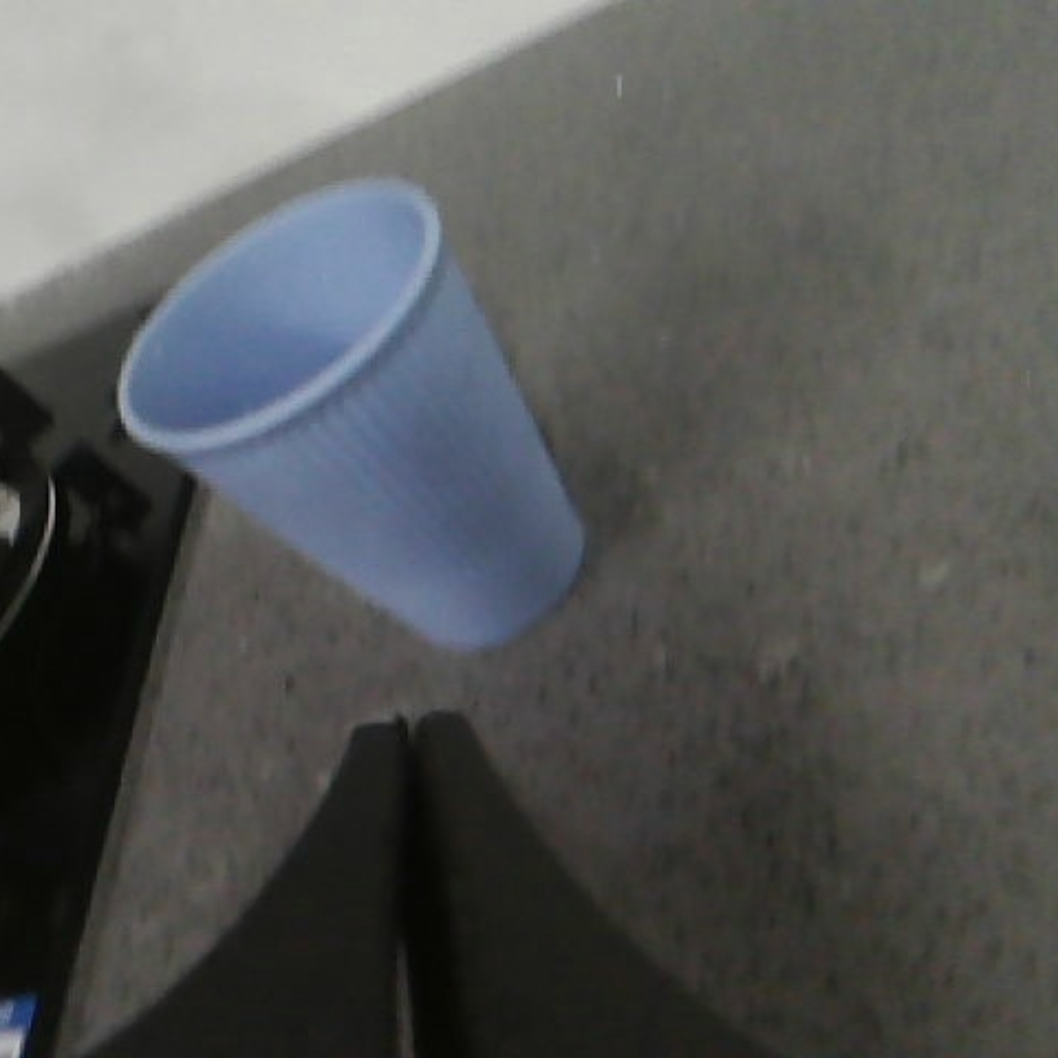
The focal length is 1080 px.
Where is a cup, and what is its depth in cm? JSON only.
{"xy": [362, 364], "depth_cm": 20.1}
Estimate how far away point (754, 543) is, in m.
0.273
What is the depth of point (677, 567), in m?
0.279
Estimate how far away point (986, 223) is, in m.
0.303
